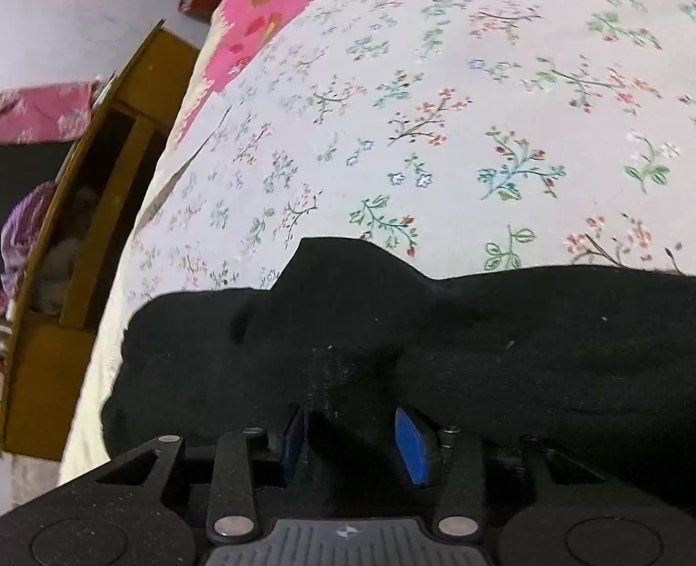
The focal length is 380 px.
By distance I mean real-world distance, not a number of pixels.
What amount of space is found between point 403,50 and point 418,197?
0.157 metres

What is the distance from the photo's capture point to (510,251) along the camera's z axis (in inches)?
6.86

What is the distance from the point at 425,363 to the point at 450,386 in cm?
1.4

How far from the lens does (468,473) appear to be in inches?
2.76

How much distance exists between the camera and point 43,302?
0.713 meters

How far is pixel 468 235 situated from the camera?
19.2cm

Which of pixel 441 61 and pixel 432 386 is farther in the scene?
pixel 441 61

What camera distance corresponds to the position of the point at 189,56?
3.243 ft

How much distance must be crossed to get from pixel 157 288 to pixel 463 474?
0.447 meters

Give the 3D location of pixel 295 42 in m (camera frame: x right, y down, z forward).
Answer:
(-0.066, -0.311, 0.417)

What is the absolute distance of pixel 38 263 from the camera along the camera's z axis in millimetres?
700

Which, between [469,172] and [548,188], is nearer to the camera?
[548,188]

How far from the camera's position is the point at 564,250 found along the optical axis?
15.7 cm

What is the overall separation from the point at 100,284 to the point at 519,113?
92.1 cm

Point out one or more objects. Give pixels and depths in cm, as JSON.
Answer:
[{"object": "floral bedsheet", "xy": [501, 113], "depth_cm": 20.1}]

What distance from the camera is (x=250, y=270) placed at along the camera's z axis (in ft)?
1.011

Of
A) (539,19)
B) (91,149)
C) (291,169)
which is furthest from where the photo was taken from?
(91,149)

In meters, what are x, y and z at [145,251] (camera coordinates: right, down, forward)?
(-0.291, -0.050, 0.494)
